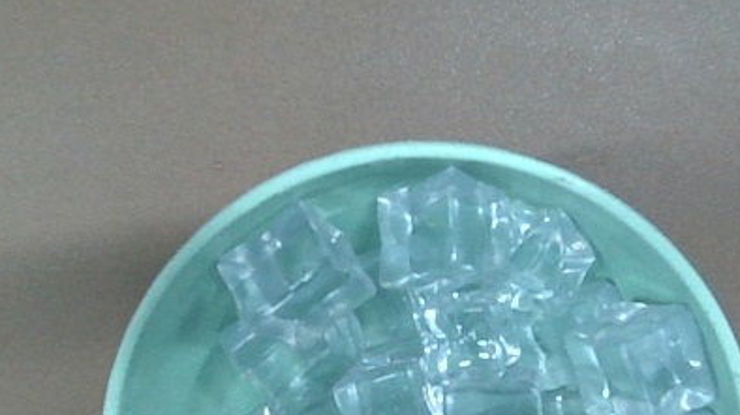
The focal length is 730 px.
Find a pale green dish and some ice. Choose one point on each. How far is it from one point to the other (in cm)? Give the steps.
Pale green dish: pixel (175, 389), depth ~ 15.8 cm
Ice: pixel (639, 361), depth ~ 15.4 cm
Difference in the image plane ~ 10.0 cm
Depth difference = 15.8 - 15.4 = 0.4 cm
Straight-line distance = sqrt(difference in the image plane**2 + depth difference**2) = sqrt(10.0**2 + 0.4**2) = 10.0 cm
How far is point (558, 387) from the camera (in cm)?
16.6
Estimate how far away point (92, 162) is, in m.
0.191
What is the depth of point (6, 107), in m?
0.189
